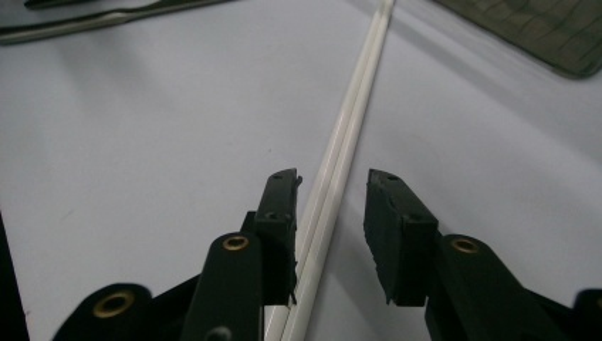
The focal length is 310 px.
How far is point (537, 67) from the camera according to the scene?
0.493 feet

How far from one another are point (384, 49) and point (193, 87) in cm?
11.3

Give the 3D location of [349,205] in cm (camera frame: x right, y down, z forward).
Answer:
(2.2, 1.5, 13.6)

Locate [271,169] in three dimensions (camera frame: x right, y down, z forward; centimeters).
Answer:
(-1.4, -0.1, 15.0)

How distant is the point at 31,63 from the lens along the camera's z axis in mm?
219

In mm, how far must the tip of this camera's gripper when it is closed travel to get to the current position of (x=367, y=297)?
44

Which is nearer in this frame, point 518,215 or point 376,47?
point 518,215

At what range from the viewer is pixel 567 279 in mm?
110

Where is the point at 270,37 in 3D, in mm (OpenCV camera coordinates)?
(-18, -83, 191)

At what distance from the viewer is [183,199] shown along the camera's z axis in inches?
5.95

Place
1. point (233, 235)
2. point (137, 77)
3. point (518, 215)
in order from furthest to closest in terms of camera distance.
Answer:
point (137, 77) → point (518, 215) → point (233, 235)

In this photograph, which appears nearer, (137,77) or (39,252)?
(39,252)

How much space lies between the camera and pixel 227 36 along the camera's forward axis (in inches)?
7.81

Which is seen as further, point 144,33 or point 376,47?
point 144,33

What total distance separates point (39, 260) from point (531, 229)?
22.1 cm

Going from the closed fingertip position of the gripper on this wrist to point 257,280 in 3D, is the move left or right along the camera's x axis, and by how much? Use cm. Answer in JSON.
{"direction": "left", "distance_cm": 1.7}

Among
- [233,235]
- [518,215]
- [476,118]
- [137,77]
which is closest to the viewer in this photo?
[233,235]

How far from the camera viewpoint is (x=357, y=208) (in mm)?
135

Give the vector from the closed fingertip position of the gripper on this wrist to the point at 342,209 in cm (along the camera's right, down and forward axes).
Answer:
(1.0, 0.8, 2.3)

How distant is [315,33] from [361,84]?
0.164ft

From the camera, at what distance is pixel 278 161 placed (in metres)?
0.152

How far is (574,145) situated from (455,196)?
0.056 m

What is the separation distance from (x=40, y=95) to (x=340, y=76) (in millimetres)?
197

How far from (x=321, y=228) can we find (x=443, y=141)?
0.227 ft

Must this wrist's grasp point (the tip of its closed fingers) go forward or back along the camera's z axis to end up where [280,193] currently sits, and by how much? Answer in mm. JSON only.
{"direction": "back", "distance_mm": 25}

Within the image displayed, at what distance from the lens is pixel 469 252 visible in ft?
0.218

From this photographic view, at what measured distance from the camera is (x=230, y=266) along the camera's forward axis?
2.48 inches
